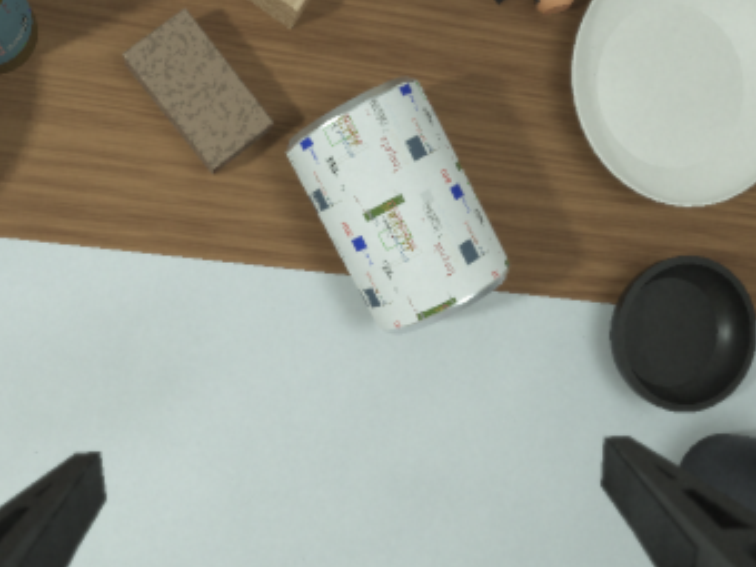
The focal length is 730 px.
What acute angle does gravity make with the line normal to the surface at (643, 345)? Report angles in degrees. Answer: 0 degrees
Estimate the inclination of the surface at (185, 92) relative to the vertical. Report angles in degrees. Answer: 90 degrees
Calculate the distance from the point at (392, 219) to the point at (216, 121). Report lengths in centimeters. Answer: 10.5 cm
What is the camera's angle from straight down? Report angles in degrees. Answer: 14 degrees
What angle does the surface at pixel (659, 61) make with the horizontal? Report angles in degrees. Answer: 0 degrees
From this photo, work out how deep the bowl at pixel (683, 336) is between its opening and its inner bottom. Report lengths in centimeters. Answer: 1.7 cm
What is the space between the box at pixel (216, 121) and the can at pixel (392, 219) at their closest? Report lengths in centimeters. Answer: 1.4 cm
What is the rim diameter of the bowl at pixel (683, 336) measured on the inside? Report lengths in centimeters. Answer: 8.1 cm
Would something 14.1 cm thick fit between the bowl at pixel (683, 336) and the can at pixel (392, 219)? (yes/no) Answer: no
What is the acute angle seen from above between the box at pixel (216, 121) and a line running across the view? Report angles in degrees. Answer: 51 degrees
